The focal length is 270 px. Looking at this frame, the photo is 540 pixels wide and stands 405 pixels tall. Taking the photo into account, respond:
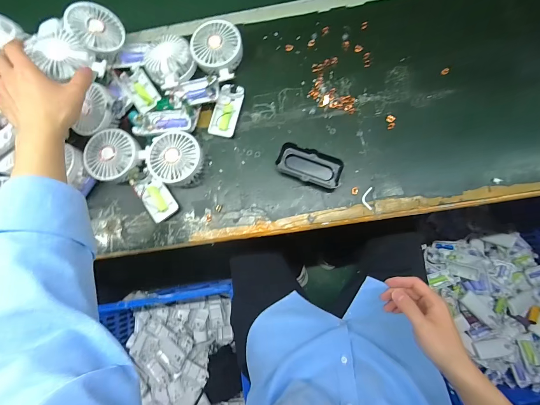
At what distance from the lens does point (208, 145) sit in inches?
18.70

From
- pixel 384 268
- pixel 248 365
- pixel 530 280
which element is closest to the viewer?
pixel 248 365

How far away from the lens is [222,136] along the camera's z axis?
0.47 metres

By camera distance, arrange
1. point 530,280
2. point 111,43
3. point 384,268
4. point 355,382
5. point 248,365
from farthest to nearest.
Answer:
point 530,280 → point 384,268 → point 248,365 → point 111,43 → point 355,382

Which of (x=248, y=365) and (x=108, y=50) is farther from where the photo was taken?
(x=248, y=365)

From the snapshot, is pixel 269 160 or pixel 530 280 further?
pixel 530 280

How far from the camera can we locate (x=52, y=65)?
0.40 metres

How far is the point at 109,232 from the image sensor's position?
46.2 centimetres

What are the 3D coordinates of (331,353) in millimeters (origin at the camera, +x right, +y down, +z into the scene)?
(106, 260, 466)

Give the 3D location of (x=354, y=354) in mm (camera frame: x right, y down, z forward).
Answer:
(144, 259, 461)

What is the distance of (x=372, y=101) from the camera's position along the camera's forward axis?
18.24 inches

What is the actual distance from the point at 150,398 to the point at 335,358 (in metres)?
0.68

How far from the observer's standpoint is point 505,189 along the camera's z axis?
16.60 inches

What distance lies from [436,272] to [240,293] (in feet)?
1.92

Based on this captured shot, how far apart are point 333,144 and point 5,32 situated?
546 mm

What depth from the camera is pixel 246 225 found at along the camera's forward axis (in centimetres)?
44.9

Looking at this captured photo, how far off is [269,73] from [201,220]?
29.0 cm

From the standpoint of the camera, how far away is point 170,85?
459 millimetres

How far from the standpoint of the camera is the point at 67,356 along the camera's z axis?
225mm

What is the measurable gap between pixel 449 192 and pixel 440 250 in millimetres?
478

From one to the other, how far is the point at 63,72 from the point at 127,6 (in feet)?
1.62

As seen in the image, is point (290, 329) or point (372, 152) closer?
point (372, 152)

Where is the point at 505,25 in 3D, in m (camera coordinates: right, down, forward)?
(0.409, -0.307, 0.468)
